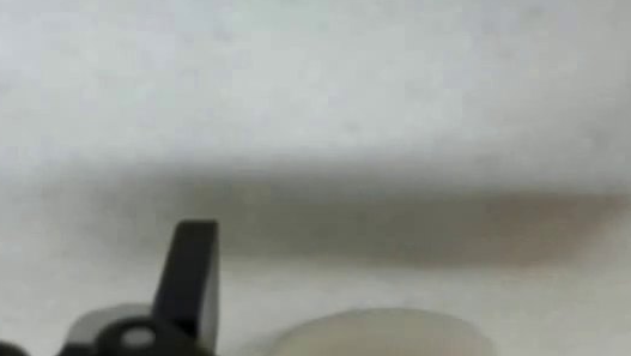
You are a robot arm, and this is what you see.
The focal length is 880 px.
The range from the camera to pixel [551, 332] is 21.5 centimeters.
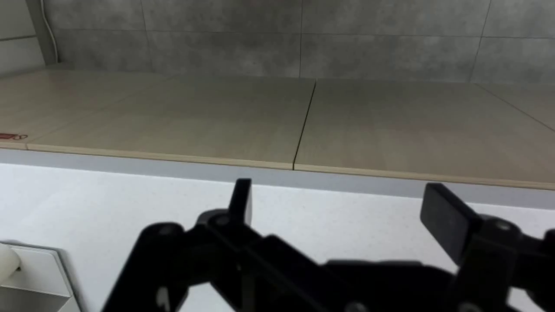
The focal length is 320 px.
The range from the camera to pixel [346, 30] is 113.3 centimeters.
